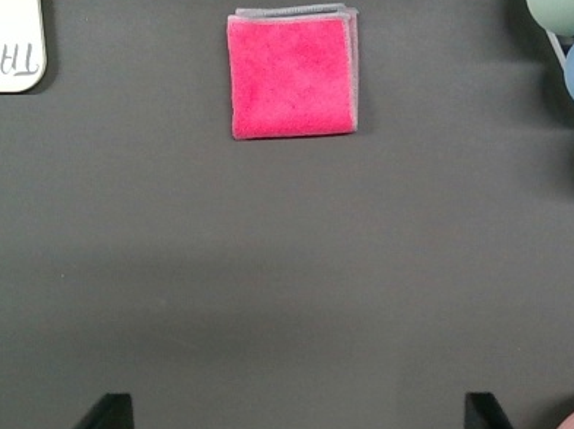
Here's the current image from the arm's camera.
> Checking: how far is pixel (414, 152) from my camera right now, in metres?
0.555
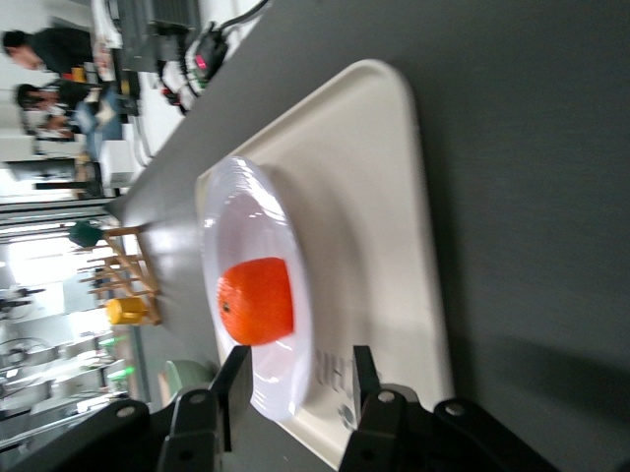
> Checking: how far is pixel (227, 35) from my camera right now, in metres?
0.403
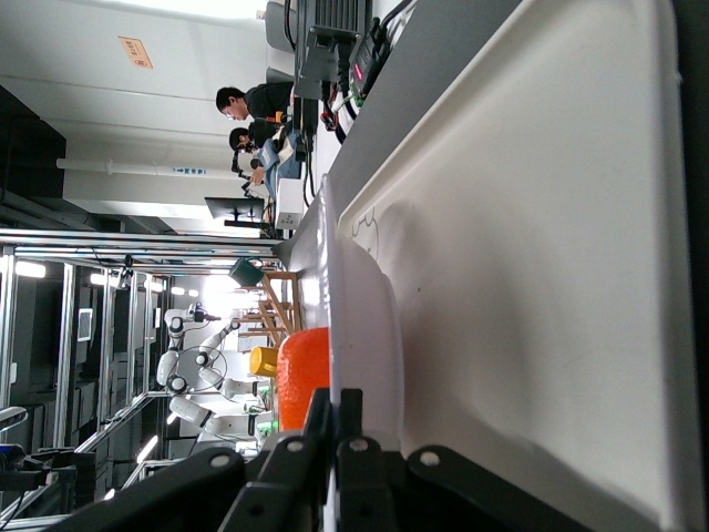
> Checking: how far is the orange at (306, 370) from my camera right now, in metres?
0.196
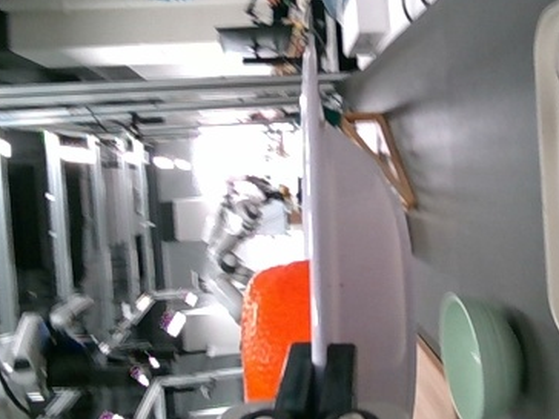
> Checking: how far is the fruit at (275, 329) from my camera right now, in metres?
0.203
